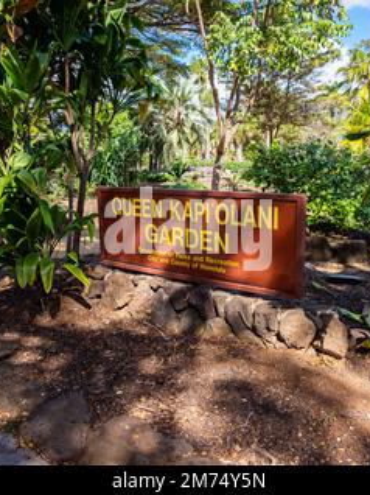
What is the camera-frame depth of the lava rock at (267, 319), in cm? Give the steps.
Edges: (266, 301), (266, 340)
Actual size across the line of sight ≈ 30.2 cm
Apparent size = 340 - 301 = 39 px
Focal length ≈ 410 px
Depth = focal length · actual size / apparent size = 410 · 30.2 / 39 = 317.5 cm
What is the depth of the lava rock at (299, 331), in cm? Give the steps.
Edges: (297, 308), (297, 349)
Actual size across the line of sight ≈ 30.2 cm
Apparent size = 349 - 308 = 41 px
Depth = focal length · actual size / apparent size = 410 · 30.2 / 41 = 302.0 cm
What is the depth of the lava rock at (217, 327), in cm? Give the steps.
Edges: (199, 331), (230, 328)
Actual size across the line of sight ≈ 26.4 cm
Apparent size = √((230 - 199)² + (331 - 328)²) = 31 px
Depth = focal length · actual size / apparent size = 410 · 26.4 / 31 = 349.2 cm
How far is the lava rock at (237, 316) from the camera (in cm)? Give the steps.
Edges: (235, 295), (240, 337)
Actual size across the line of sight ≈ 33.7 cm
Apparent size = √((240 - 235)² + (337 - 295)²) = 42 px
Depth = focal length · actual size / apparent size = 410 · 33.7 / 42 = 329.0 cm
